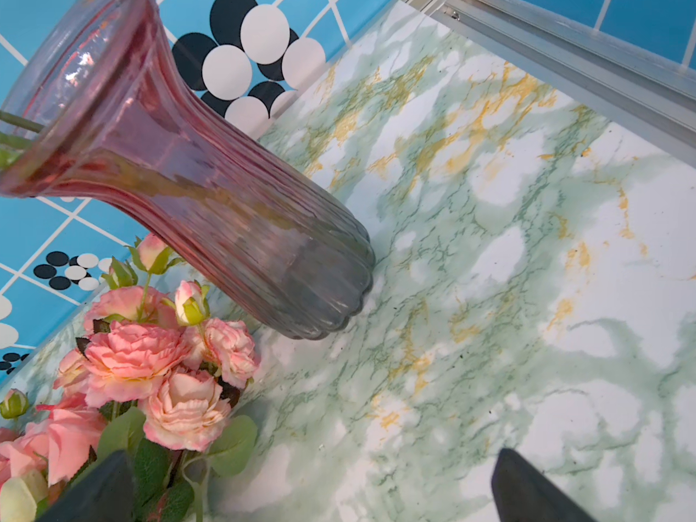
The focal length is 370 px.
Operator: Suppose the bud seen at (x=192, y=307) and a cup placed at the exact middle of the image trade positions. Which way does the bud travel, left or right?
Robot: Right.
Operator: Which side of the frame, right or left, is free of the vase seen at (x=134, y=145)?
Robot: Right.
Operator: Would packing the bud away shrink the tally of items right of the gripper in the camera's view?
Robot: No.
